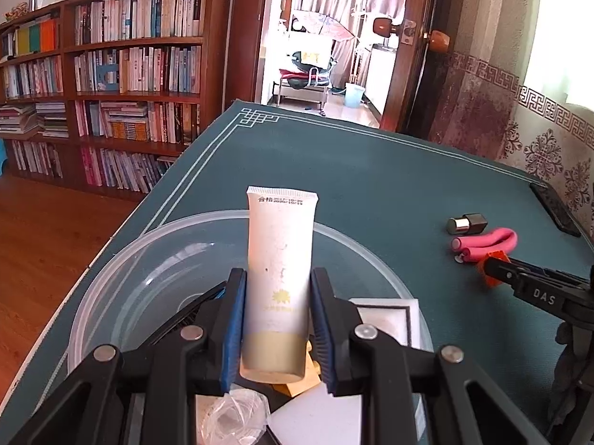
[request] To keep a tool well away from the white block @ (321, 434), on which side of the bookcase should it wait, right or left in the image?
(A) left
(B) right
[reply] (A) left
[request] Tapping the white tube on its left side as the camera sees it: will that move the white tube away from the bookcase?
(A) yes
(B) no
[reply] (A) yes
[request] Does reaching the white block @ (321, 434) with the camera take a longer move than reaching the bookcase?
(A) no
(B) yes
[reply] (A) no
[request] A robot ignoring depth compares the image sizes of the bookcase and the white block @ (321, 434). Would it underestimate or overestimate the true size of the bookcase relative to the white block @ (321, 434)?
(A) overestimate
(B) underestimate
[reply] (B) underestimate
